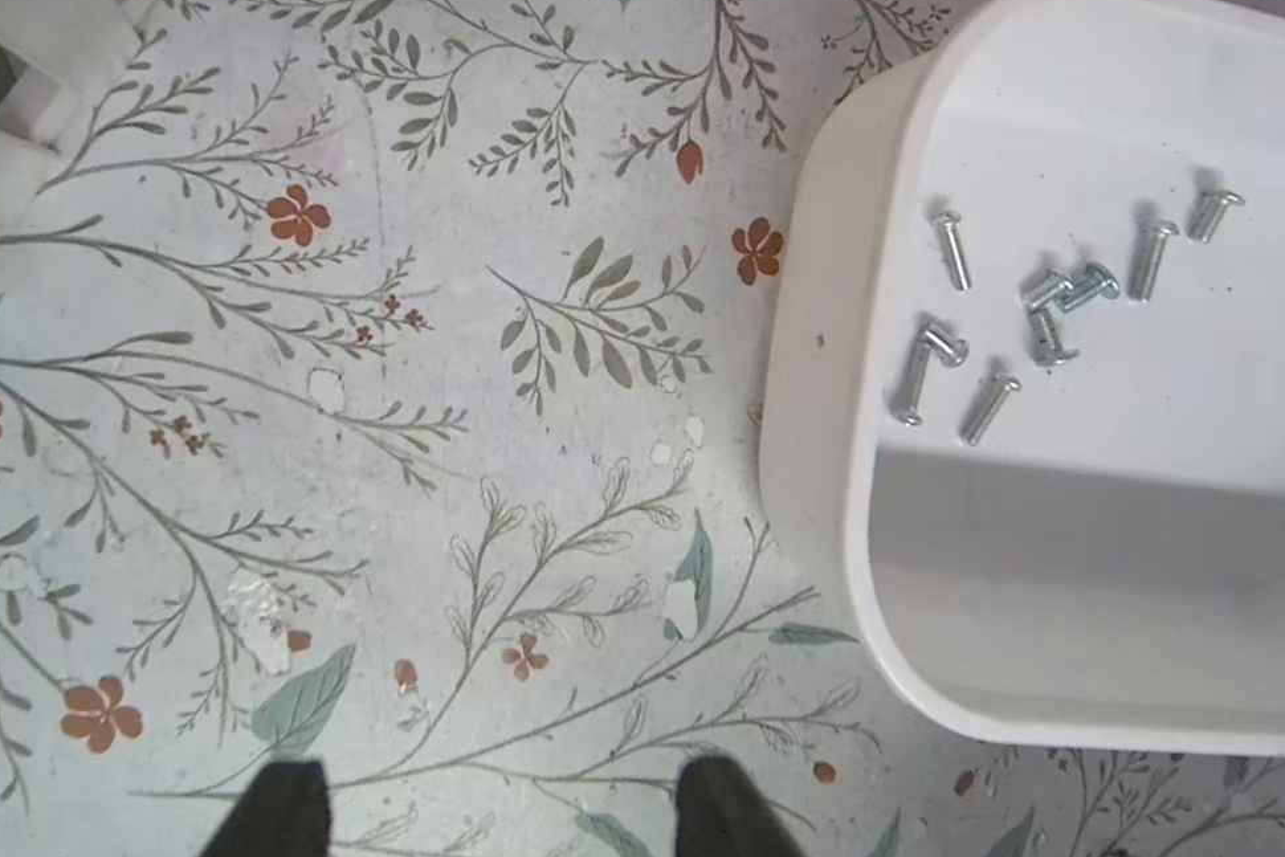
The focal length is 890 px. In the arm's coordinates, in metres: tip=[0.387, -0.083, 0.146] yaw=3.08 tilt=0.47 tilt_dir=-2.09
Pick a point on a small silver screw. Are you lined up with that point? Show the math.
Small silver screw: at (1165, 228)
Where the gripper would land: (403, 482)
Gap right in the image ≈ 0.232 m
Gap up in the image ≈ 0.061 m
Image right, in the arm's axes = (cos(yaw), sin(yaw)) = (cos(3.08), sin(3.08)) = (-0.998, 0.062)
Image up, in the arm's axes = (-sin(yaw), cos(yaw)) = (-0.062, -0.998)
Move = gap right × image right + gap up × image up = 0.232 × (-0.998, 0.062) + 0.061 × (-0.062, -0.998) = (-0.235, -0.046) m
Goal = tip + move = (0.387, -0.083) + (-0.235, -0.046) = (0.152, -0.129) m
Length of the move = √((-0.235)² + (-0.046)²) = 0.239 m
Lined up (within 0.02 m)? 0.239 ≥ 0.02, so no
